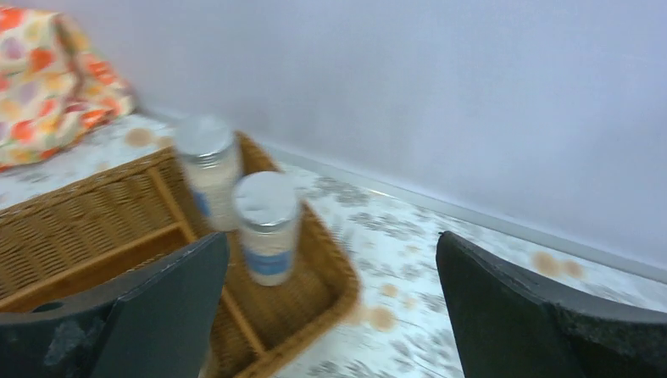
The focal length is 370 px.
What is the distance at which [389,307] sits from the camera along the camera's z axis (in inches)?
17.37

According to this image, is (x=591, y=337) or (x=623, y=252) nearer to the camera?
(x=591, y=337)

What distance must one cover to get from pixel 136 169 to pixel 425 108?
35.2 cm

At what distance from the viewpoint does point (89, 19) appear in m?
0.47

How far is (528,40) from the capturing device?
0.35 m

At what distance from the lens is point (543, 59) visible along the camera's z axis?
359 millimetres

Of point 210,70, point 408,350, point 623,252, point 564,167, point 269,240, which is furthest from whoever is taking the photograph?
point 623,252

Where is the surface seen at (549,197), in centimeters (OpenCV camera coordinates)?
(29.3, 1.2, 49.4)

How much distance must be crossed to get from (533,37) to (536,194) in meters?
0.23

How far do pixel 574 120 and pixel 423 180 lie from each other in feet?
0.66

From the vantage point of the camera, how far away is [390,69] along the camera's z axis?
1.356 ft

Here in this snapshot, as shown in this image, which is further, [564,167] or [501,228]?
[501,228]

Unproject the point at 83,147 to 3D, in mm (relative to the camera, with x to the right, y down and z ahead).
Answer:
(-352, -59, 511)

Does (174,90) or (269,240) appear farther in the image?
(174,90)

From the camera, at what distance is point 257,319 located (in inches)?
15.95

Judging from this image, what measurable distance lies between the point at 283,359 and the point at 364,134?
0.978 ft

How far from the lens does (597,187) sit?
46.1 cm

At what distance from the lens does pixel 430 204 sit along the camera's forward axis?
54.1 centimetres

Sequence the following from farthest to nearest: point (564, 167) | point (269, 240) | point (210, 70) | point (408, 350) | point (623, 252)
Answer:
point (623, 252), point (210, 70), point (564, 167), point (408, 350), point (269, 240)

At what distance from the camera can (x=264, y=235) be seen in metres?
0.32

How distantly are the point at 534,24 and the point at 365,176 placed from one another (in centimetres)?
29.3

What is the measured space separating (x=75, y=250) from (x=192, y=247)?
39.2cm

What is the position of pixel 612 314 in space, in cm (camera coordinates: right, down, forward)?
(4.9, 2.2, 6.3)
